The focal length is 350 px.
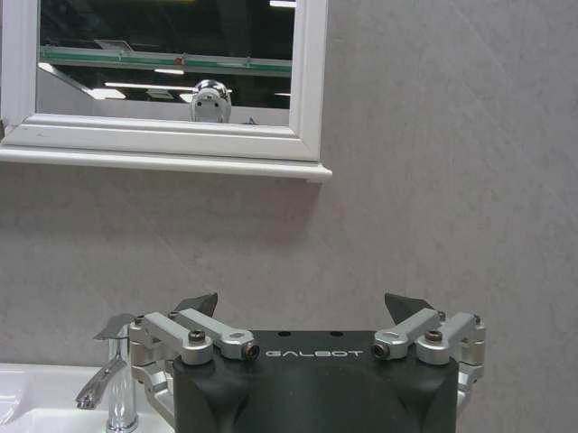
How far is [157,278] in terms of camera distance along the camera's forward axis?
2.044 ft

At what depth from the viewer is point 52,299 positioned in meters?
0.620

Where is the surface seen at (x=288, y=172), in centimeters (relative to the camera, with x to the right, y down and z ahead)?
(0.6, -6.6, 50.3)

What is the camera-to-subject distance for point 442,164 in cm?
62.3

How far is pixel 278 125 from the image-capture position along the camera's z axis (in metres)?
0.521

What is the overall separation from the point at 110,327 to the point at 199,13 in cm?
48.5

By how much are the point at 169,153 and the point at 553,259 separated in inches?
27.63

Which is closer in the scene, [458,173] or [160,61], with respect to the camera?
[160,61]

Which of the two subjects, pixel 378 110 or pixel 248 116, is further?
pixel 378 110

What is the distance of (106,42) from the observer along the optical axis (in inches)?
20.75

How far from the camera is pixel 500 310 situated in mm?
651

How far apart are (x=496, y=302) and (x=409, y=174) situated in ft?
0.966

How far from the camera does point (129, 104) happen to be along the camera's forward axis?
1.735ft

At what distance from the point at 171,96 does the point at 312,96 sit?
0.708ft

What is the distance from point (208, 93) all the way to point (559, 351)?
31.13 inches

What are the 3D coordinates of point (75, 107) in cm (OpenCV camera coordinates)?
(-30.9, -16.5, 51.4)

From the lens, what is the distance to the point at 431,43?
60.3 cm

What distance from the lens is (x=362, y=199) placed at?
62.4cm

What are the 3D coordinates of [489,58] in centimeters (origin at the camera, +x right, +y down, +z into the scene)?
(35.9, -28.3, 60.9)

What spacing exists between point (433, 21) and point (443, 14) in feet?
0.071

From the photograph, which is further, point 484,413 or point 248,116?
point 484,413
